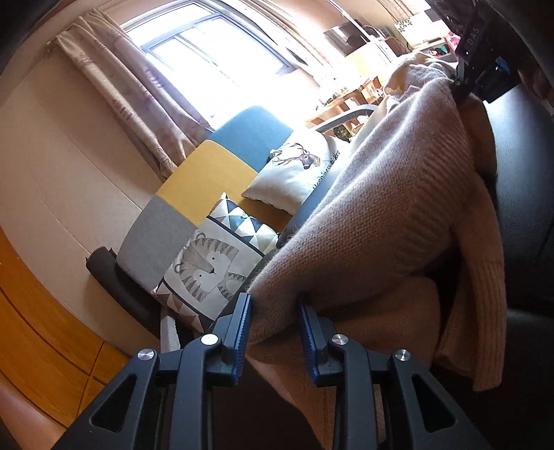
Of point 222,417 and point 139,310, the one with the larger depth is point 139,310.
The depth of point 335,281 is 11 centimetres.
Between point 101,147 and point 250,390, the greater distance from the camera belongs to point 101,147.
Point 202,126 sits 97 centimetres from the camera.
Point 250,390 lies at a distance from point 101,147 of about 136 centimetres.
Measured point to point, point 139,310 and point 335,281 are 103 centimetres apart.
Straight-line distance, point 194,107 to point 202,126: 12 centimetres.
